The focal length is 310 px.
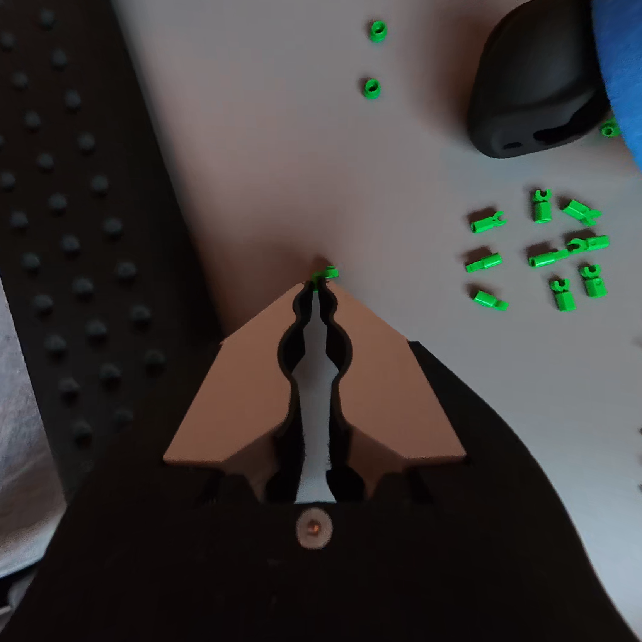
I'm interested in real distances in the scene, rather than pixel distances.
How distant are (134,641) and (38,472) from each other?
0.791ft

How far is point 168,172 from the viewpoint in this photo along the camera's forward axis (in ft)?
0.532

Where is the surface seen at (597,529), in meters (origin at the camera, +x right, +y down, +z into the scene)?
(0.124, 0.093, 0.143)

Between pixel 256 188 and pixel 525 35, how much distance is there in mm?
119

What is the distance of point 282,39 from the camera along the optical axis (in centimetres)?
15.3

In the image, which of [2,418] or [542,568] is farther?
[2,418]

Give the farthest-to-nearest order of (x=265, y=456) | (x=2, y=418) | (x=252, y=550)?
(x=2, y=418)
(x=265, y=456)
(x=252, y=550)

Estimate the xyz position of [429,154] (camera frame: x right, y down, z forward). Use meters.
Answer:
(0.052, -0.080, 0.147)

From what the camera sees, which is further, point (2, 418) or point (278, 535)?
point (2, 418)

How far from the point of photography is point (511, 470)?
6.3cm

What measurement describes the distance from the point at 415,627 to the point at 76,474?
0.172 m

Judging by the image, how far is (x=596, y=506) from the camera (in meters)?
0.143

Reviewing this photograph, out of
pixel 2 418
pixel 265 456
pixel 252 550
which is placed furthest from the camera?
pixel 2 418

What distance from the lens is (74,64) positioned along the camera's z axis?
5.73 inches

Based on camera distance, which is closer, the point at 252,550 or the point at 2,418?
the point at 252,550

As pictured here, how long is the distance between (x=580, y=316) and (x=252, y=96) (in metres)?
0.191

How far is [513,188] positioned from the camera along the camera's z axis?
0.468 feet

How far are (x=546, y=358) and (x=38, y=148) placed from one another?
0.261 meters

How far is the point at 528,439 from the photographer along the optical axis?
0.478 ft

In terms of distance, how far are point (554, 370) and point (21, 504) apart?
1.097 feet

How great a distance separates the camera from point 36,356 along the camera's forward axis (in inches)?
5.98

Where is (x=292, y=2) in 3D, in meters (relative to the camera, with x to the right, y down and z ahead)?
(-0.014, -0.161, 0.152)

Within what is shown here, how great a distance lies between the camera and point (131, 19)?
16.2 cm
